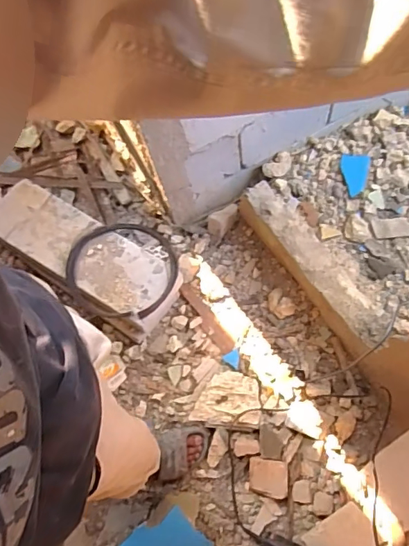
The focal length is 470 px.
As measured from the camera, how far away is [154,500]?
1.318 m

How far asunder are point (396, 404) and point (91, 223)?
1047mm

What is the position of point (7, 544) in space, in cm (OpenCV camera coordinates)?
(-10.5, 14.9, 26.9)

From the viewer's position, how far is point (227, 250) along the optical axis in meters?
1.582

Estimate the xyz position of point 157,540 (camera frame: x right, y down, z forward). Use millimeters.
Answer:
(-113, 693, 1220)

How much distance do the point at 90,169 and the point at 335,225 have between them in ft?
2.928

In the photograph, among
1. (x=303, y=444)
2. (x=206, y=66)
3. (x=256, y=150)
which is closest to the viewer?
(x=206, y=66)

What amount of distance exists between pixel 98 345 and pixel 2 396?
36.5 centimetres

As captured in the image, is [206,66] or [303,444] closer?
[206,66]

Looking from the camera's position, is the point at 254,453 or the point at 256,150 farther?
the point at 256,150

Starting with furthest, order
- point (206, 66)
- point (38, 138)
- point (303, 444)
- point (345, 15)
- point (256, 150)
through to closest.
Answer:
point (38, 138) → point (256, 150) → point (303, 444) → point (206, 66) → point (345, 15)

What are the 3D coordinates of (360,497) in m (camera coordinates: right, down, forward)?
(0.428, 0.611, 1.221)

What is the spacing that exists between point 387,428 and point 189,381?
587 millimetres

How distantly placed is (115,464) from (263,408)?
2.672 ft

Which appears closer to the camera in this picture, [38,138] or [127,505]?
[127,505]

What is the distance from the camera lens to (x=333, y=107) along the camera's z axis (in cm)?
158.4

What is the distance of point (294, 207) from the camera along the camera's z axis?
144.8 cm

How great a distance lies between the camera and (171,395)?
142.3cm

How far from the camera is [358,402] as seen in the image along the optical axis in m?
1.321

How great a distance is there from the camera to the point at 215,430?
133.3 centimetres

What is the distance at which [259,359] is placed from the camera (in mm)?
1416

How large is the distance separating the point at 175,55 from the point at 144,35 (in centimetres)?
1.4

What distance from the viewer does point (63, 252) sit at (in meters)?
1.492
